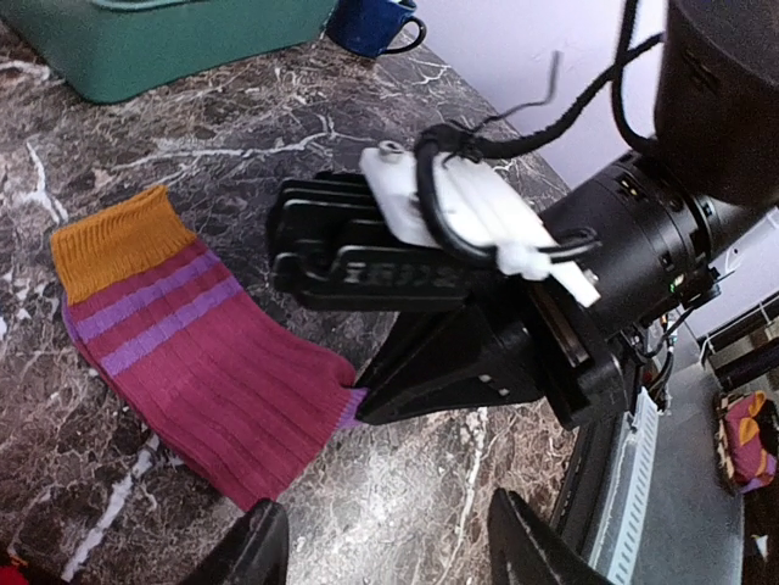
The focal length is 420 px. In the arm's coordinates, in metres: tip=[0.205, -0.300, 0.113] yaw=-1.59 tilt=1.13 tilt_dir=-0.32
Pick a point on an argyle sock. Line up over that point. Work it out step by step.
Argyle sock: at (239, 395)
Going straight down, the gripper lands at: (261, 528)
Gap right in the image ≈ -0.021 m
Gap up in the image ≈ 0.058 m
Image right, in the arm's axes = (cos(yaw), sin(yaw)) = (cos(-1.59), sin(-1.59)) = (-0.019, -1.000)
Image up, in the arm's axes = (-sin(yaw), cos(yaw)) = (1.000, -0.019)
Move = gap right × image right + gap up × image up = -0.021 × (-0.019, -1.000) + 0.058 × (1.000, -0.019) = (0.058, 0.020) m
Goal = tip + move = (0.205, -0.300) + (0.058, 0.020) = (0.263, -0.280) m
Distance to move = √(0.058² + 0.020²) = 0.061 m
Lined up to begin with (within 0.02 m)? 0.061 ≥ 0.02, so no
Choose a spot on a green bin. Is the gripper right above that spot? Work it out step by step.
Green bin: at (115, 49)
Going straight down, the gripper lands at: (261, 528)
Gap right in the image ≈ -0.157 m
Gap up in the image ≈ 0.220 m
Image right, in the arm's axes = (cos(yaw), sin(yaw)) = (cos(-1.59), sin(-1.59)) = (-0.019, -1.000)
Image up, in the arm's axes = (-sin(yaw), cos(yaw)) = (1.000, -0.019)
Move = gap right × image right + gap up × image up = -0.157 × (-0.019, -1.000) + 0.220 × (1.000, -0.019) = (0.223, 0.153) m
Goal = tip + move = (0.205, -0.300) + (0.223, 0.153) = (0.428, -0.147) m
Distance to move = √(0.223² + 0.153²) = 0.270 m
Lined up (within 0.02 m)? 0.270 ≥ 0.02, so no
